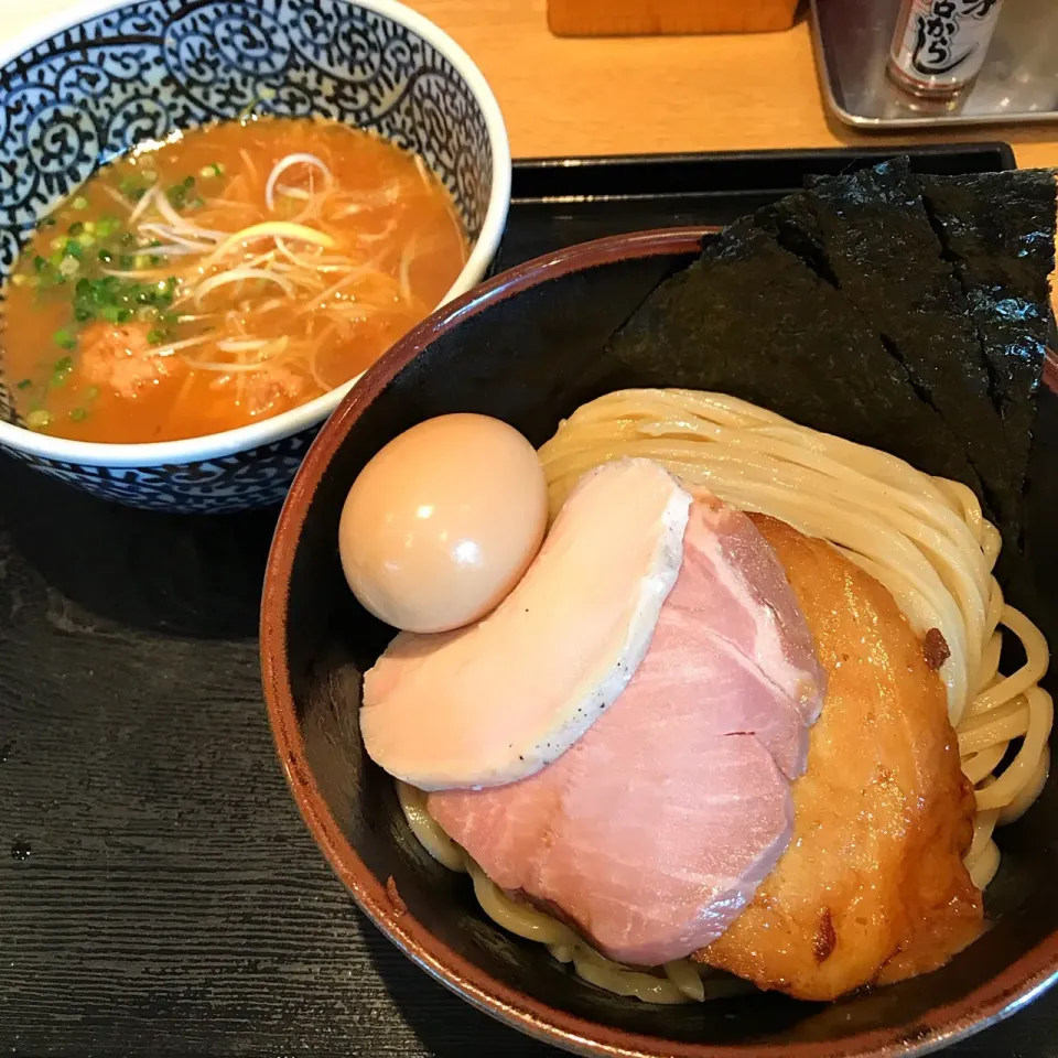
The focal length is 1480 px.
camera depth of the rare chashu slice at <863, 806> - 34.8cm
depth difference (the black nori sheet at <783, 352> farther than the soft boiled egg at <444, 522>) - 5.4cm
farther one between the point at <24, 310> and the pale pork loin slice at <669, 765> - the point at <24, 310>
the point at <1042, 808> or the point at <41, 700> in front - the point at <1042, 808>
